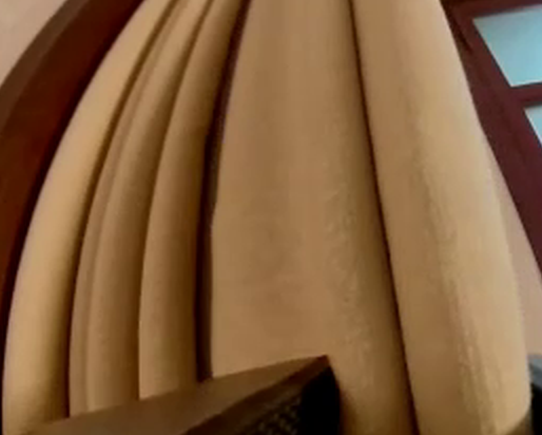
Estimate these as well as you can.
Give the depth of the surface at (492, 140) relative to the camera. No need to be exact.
roughly 339mm
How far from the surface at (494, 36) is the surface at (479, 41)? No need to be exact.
roughly 35mm
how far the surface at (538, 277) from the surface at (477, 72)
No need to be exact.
roughly 338mm
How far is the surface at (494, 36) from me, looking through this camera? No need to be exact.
roughly 415mm
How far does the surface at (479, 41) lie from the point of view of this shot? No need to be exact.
roughly 422mm
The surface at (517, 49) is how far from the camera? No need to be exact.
roughly 383mm
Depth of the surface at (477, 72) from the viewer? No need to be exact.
roughly 394mm
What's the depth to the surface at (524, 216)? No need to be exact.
roughly 287mm
